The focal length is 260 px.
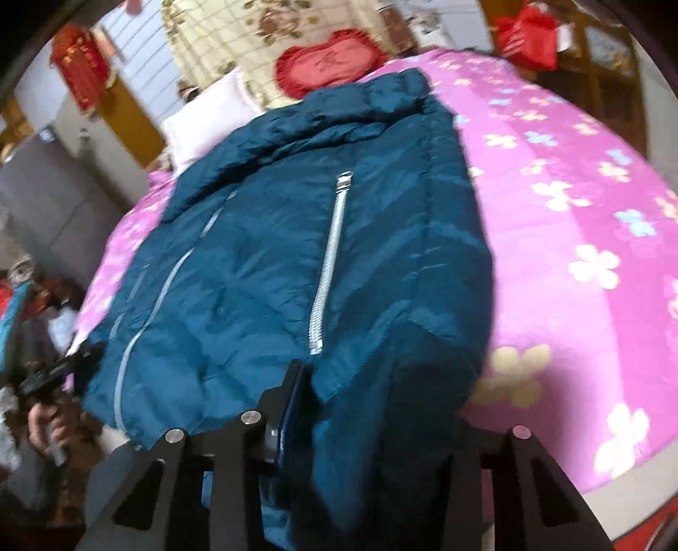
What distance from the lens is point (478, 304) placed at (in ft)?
0.353

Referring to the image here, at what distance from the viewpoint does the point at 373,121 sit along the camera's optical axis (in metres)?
0.247

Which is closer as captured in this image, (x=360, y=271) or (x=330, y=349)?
(x=330, y=349)

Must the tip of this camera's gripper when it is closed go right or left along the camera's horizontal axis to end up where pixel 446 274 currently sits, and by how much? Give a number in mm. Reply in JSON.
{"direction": "right", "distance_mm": 49}

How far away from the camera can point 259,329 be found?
6.00 inches

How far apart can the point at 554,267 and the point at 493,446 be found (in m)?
0.116

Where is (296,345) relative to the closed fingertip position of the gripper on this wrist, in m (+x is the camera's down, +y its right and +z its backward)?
(-0.012, -0.025, -0.010)

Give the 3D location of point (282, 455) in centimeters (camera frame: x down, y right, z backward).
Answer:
(4.6, -1.7, -6.6)

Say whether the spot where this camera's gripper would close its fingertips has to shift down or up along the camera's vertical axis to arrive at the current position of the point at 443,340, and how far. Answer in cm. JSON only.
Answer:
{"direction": "up", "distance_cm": 2.1}

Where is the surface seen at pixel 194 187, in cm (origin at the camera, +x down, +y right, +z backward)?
(-17.8, -23.1, -34.0)

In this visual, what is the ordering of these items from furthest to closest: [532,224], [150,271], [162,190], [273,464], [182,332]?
1. [162,190]
2. [150,271]
3. [182,332]
4. [532,224]
5. [273,464]

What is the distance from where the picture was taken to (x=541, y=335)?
103 mm

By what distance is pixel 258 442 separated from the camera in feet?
0.226

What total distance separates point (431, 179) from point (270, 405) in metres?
0.170

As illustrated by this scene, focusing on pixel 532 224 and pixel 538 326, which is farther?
pixel 532 224

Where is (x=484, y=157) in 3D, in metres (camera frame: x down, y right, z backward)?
(-0.134, 0.136, -0.193)

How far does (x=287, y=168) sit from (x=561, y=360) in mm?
302

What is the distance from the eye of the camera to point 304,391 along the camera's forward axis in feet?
0.349

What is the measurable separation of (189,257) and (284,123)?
8.02 inches

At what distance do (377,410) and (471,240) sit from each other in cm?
10.4

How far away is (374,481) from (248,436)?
39mm

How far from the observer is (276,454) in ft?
0.213

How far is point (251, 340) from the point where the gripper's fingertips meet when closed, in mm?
59

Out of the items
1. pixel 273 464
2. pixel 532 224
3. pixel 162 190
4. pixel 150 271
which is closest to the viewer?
pixel 273 464

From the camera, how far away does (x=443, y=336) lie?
0.313ft

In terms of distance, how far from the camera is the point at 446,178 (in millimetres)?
158
